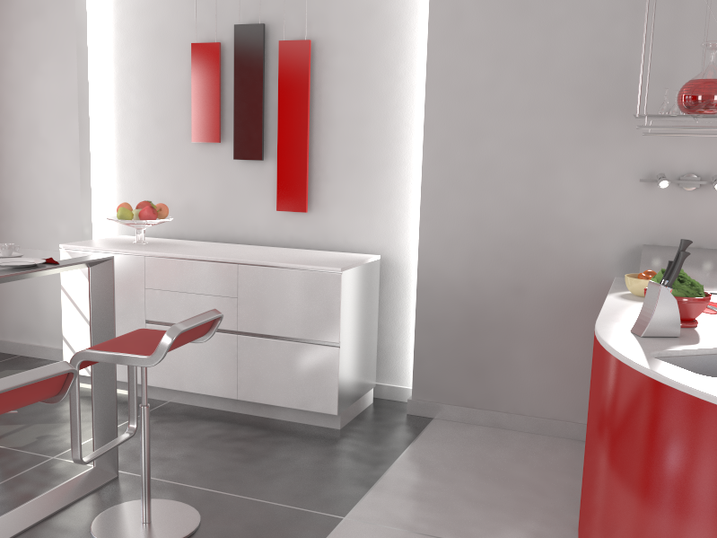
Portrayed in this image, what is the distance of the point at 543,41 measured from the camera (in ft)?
13.3

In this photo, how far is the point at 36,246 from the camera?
5359 millimetres

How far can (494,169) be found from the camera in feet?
13.8

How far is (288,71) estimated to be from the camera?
4712 mm

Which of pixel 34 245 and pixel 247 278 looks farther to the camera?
pixel 34 245

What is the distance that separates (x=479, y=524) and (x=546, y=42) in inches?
93.0

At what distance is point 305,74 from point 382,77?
1.51ft

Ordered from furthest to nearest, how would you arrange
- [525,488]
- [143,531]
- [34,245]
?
[34,245] → [525,488] → [143,531]

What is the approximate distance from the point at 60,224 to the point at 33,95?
0.86 metres

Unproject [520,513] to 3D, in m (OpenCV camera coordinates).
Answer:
(0.67, 1.02, 3.31)

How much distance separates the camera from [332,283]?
4.10 m

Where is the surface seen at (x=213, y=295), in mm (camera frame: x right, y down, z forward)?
(-800, 144, 4363)

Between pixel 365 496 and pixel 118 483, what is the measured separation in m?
1.09

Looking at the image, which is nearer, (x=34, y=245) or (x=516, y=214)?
(x=516, y=214)

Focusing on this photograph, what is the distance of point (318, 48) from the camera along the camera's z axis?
4.69 metres

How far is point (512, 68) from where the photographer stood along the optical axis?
4.11m

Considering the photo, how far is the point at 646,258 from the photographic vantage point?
379cm

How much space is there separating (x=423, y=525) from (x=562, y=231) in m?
1.74

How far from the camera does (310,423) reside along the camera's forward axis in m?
4.31

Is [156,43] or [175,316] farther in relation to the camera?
[156,43]

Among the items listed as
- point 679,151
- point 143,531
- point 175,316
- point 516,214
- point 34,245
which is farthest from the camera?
point 34,245

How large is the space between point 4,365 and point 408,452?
9.62 ft

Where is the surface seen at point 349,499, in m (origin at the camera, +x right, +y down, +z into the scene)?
(-0.04, 0.99, 3.38)
